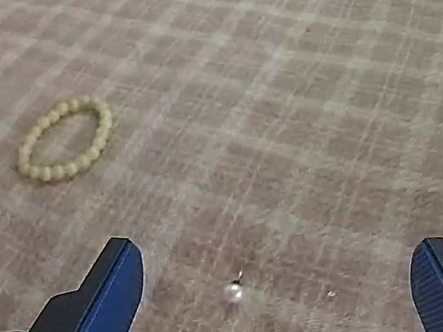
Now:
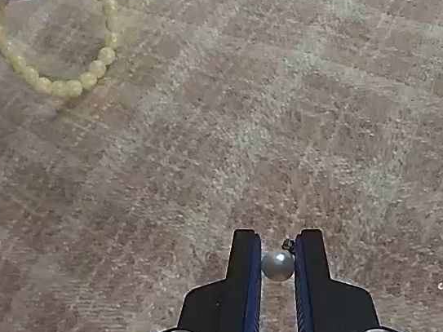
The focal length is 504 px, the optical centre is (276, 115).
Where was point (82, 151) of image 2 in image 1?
[61, 208]
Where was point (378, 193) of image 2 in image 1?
[282, 229]
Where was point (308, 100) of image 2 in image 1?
[230, 164]
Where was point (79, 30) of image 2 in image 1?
[54, 116]
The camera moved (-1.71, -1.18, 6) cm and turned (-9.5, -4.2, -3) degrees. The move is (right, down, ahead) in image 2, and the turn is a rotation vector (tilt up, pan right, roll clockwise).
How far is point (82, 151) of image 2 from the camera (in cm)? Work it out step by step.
In image 1: (61, 208)
Lens distortion: too large to triangulate
Estimated depth ~ 18.7 cm
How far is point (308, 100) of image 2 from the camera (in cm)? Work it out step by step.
In image 1: (230, 164)
Lens distortion: small
Corrected for the turn = (230, 164) rotated by (9.5, 4.2, 3) degrees = (267, 79)
Shift in x = 267 - 308 = -41 px
Pixels from centre = 267 - 276 = -9 px
Depth = (focal length * move right - pixels from centre * move ahead) / shift = (504 * (-1.71) - (-9) * 6) / (-41) = (-861.84 - (-54)) / (-41) = -807.84 / (-41) = 19.7 cm
